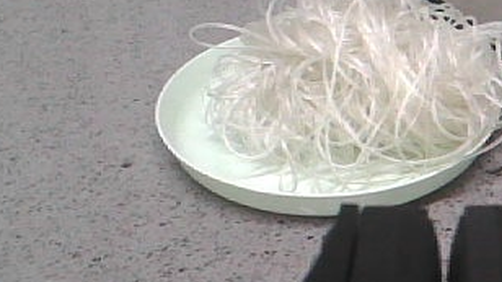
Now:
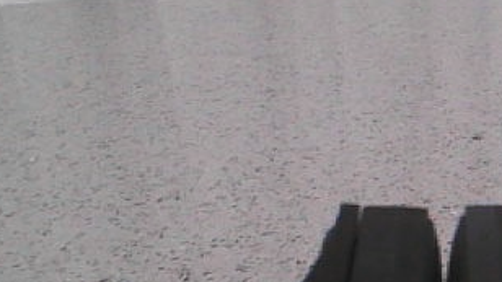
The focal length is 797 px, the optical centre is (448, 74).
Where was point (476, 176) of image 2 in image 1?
[127, 214]
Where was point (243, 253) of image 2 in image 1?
out of view
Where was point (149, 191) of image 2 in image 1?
out of view
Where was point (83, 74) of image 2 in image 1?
out of view
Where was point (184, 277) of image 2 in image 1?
out of view
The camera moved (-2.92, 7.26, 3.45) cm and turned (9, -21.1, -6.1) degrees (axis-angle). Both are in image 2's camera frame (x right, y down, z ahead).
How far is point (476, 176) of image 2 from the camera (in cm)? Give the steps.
Match in image 1: (127, 214)
Lens distortion: small
Without the rotation = (127, 214) rotated by (-9, 21.1, 6.1) degrees = (412, 314)
Disparity in y = 314 − 176 = 138 px
Pixels from centre = 314 − 74 = 240 px
Depth = (focal length × move down − pixels from centre × move ahead) ÷ disparity = (797 × 7.26 − 240 × 3.45) ÷ 138 = (5786.22 − 828) ÷ 138 = 4958.22 ÷ 138 = 35.9 cm
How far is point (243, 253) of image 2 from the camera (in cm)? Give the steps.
Match in image 1: out of view, so can't triangulate
Depth by eye ≈ 30.5 cm
